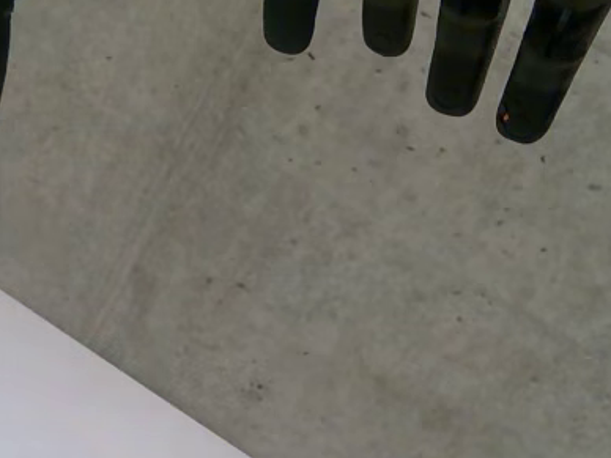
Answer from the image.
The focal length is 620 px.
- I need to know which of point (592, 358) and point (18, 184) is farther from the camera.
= point (18, 184)
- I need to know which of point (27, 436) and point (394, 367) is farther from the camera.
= point (394, 367)
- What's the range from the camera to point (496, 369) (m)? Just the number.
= 0.659
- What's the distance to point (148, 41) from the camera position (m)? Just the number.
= 0.721
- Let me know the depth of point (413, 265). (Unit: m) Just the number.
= 0.673
